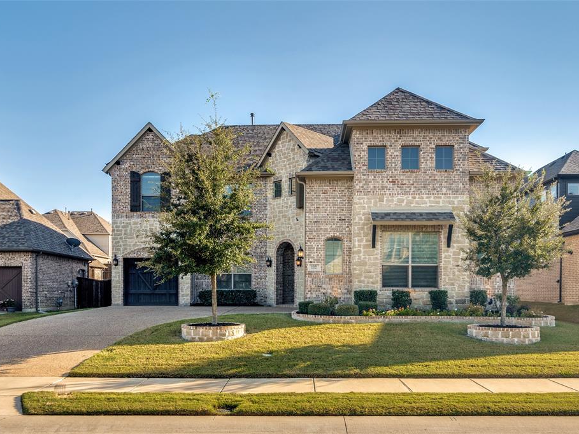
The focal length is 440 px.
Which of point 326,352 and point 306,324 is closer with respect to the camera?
point 326,352

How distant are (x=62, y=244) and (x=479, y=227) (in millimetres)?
20294

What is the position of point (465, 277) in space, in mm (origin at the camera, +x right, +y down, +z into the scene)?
(6673, 2274, 16641)

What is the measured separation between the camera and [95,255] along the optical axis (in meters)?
32.7

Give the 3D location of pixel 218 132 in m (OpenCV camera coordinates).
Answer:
(-2.06, -2.48, 12.97)

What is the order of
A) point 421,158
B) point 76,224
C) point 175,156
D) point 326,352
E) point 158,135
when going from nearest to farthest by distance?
point 326,352 → point 175,156 → point 421,158 → point 158,135 → point 76,224

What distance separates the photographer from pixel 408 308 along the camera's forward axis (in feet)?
50.6

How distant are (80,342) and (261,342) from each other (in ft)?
15.8

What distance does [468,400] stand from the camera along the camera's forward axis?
288 inches

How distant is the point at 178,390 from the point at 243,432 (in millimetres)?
2358

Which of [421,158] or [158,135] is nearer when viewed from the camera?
[421,158]

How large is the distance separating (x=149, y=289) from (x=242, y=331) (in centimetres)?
1069

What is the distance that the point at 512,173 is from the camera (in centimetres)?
1569

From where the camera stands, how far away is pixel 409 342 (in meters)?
11.5

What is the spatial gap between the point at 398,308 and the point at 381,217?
3383 mm

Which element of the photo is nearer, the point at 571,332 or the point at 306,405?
the point at 306,405

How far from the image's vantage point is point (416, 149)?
55.8 ft

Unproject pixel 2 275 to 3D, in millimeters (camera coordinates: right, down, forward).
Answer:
(-12782, 2627, 19983)

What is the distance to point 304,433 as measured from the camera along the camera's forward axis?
20.2 feet

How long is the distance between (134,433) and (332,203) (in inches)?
494

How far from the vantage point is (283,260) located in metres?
21.4

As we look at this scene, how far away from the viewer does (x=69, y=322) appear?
1439cm

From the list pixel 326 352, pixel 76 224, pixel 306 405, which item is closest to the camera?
pixel 306 405
